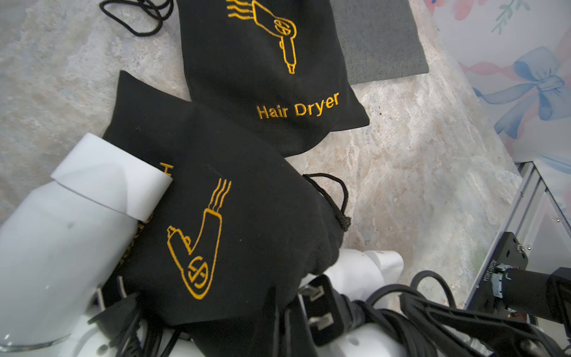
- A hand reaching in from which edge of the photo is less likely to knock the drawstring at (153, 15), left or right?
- Right
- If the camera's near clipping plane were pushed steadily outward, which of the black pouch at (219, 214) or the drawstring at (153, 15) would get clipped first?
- The black pouch
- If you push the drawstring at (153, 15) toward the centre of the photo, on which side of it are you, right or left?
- Left
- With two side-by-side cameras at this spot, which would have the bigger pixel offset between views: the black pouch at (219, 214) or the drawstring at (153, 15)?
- The black pouch
